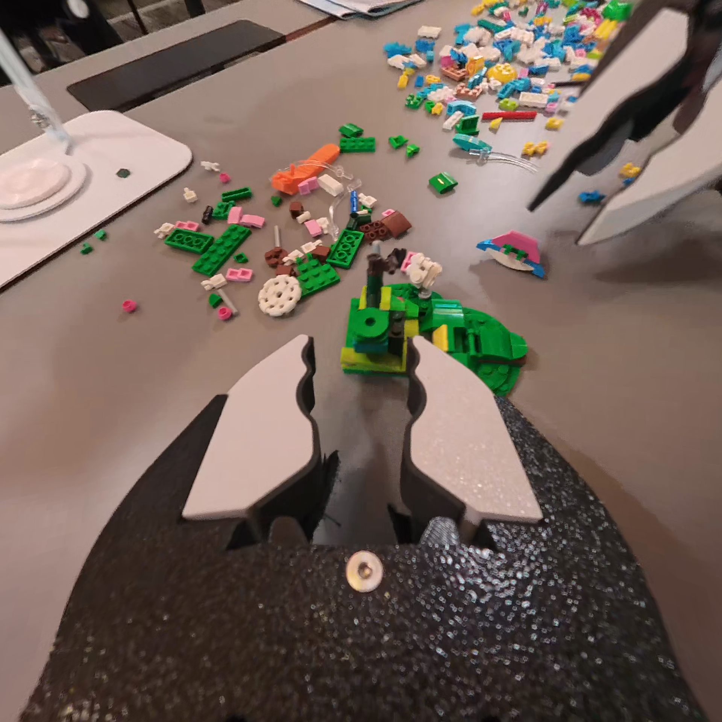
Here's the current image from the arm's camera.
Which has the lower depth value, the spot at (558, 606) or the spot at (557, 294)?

spot at (558, 606)

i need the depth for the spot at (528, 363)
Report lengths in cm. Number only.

16.9

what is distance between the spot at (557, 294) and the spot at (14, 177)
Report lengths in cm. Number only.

43.2

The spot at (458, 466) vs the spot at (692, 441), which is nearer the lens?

spot at (458, 466)

